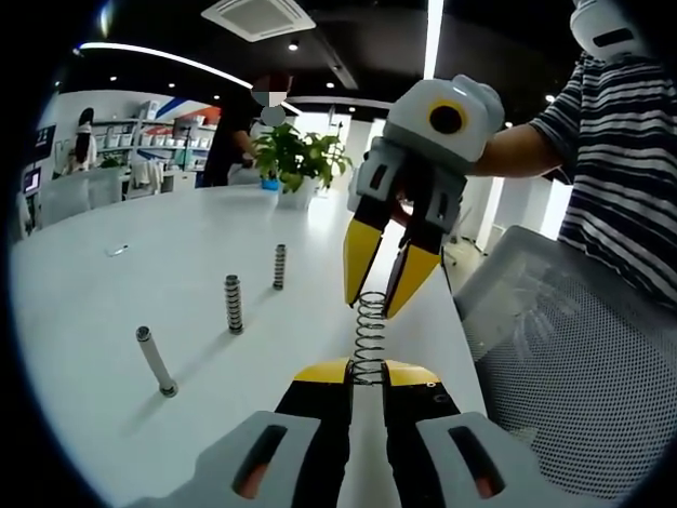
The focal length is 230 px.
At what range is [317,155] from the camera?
77.4 centimetres

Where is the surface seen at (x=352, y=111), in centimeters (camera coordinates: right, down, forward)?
(25.3, -327.2, 452.3)

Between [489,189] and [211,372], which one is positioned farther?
[489,189]

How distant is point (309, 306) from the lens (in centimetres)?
27.0

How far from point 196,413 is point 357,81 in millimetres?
4781

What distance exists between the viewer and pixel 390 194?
0.491ft

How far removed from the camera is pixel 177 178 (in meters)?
2.32

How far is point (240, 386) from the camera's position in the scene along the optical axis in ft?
0.47

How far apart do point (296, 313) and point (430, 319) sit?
6.97 inches

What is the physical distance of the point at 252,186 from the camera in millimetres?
1371

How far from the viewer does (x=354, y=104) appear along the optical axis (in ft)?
13.68

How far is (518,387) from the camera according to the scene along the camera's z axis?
155mm

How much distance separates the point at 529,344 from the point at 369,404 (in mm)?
204

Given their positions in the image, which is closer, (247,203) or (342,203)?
(247,203)

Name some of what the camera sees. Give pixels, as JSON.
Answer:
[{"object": "grey mesh chair", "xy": [555, 352]}, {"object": "coil", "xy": [369, 325]}, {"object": "bare pin", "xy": [157, 361]}]

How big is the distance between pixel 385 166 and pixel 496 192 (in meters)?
5.06

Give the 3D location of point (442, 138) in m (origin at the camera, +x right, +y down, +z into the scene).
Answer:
(0.072, -0.082, 0.134)

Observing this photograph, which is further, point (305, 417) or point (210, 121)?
point (210, 121)
